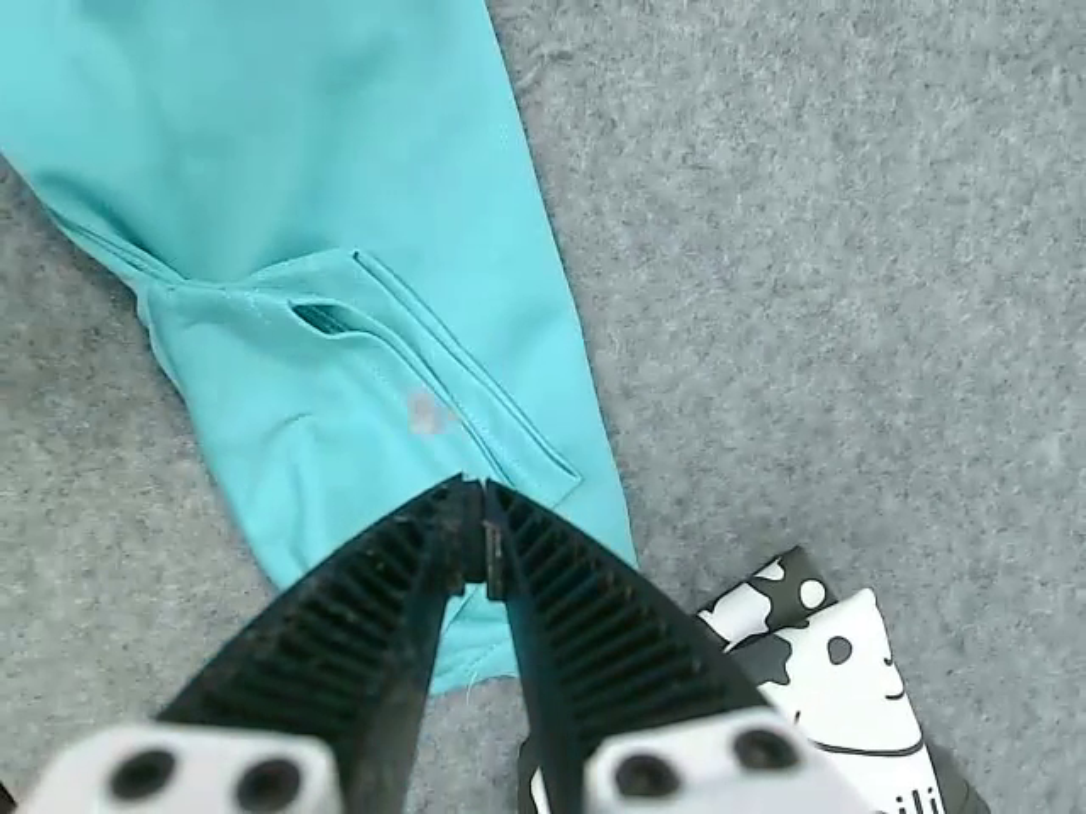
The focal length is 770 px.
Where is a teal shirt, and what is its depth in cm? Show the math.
Position in the image: (302, 178)
Edges: (146, 324), (547, 220)
Apparent size = √((547 - 146)² + (324 - 220)²) = 414 px
Actual size ≈ 12.4 cm
Distance = focal length × actual size / apparent size = 770 × 12.4 / 414 = 23.1 cm
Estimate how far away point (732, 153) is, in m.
0.245
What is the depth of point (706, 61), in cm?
23.7
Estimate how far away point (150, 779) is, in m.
0.073
